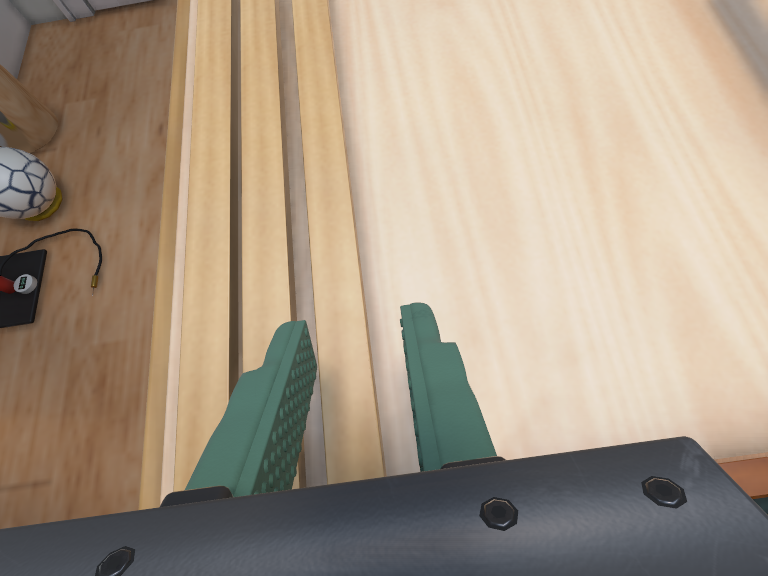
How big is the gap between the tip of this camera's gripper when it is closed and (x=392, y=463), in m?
0.100

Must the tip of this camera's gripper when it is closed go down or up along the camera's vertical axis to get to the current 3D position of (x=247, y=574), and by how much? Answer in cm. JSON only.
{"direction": "down", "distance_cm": 1.8}

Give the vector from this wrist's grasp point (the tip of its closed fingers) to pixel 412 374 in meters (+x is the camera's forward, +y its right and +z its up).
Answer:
(-0.043, 0.016, -0.005)

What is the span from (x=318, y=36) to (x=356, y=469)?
298 mm

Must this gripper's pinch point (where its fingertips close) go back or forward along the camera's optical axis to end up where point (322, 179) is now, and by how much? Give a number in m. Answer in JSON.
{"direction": "forward", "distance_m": 0.119}

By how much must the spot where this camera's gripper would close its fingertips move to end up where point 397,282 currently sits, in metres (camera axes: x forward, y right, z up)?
(0.104, 0.017, 0.021)

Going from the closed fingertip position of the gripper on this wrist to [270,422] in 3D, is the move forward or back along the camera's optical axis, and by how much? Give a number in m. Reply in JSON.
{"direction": "back", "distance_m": 0.052}

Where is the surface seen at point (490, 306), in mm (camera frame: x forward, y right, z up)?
(245, 61, -11)

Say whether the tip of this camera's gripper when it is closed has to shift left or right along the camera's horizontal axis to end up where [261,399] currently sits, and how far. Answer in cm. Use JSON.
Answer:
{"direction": "left", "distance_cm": 2.1}

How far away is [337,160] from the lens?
275 mm

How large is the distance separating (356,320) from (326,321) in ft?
0.054

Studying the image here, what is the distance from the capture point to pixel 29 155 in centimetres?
127.6

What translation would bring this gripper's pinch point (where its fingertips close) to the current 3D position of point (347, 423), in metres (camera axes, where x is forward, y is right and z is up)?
(0.063, -0.009, -0.051)

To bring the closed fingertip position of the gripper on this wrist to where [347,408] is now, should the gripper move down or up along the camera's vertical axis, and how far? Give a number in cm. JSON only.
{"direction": "down", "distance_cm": 4.4}

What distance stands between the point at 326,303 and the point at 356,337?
0.087 feet

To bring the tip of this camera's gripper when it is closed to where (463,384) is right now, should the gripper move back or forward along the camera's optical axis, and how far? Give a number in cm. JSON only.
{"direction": "back", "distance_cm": 5.1}

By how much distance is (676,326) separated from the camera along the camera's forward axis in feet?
0.761

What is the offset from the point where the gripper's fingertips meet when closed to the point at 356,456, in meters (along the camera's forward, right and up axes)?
(0.057, -0.004, -0.065)

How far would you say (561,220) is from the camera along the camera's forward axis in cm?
26.1

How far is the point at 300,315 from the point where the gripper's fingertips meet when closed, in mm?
109
